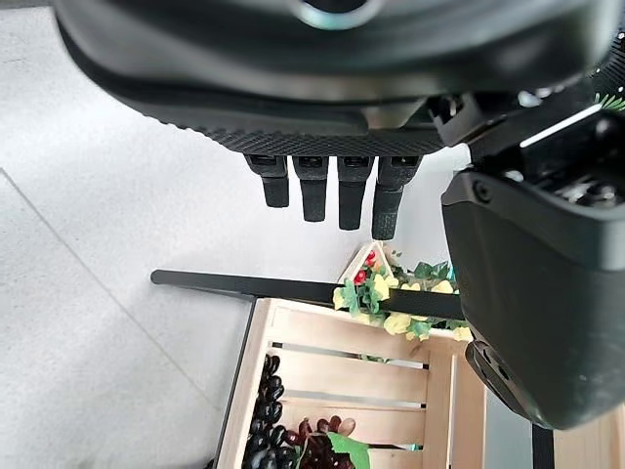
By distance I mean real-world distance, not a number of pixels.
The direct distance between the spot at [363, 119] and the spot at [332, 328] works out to 42.2 centimetres.
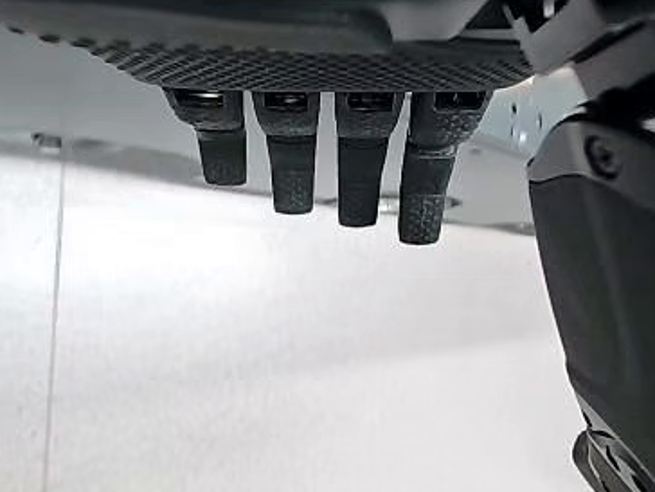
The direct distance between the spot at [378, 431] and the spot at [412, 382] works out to 11.0 centimetres.
